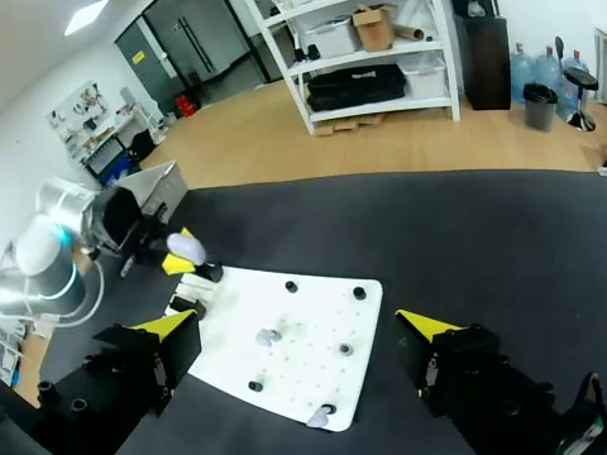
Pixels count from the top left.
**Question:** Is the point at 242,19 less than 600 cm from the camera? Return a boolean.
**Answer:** true

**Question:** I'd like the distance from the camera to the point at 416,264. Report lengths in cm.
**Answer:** 27.2 cm

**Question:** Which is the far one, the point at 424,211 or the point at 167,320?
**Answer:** the point at 424,211

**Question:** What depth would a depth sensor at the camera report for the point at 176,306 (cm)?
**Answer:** 32.4 cm

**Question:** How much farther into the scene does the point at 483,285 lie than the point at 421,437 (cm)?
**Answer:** 6.5 cm

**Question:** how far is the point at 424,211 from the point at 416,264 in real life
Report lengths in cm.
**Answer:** 7.7 cm

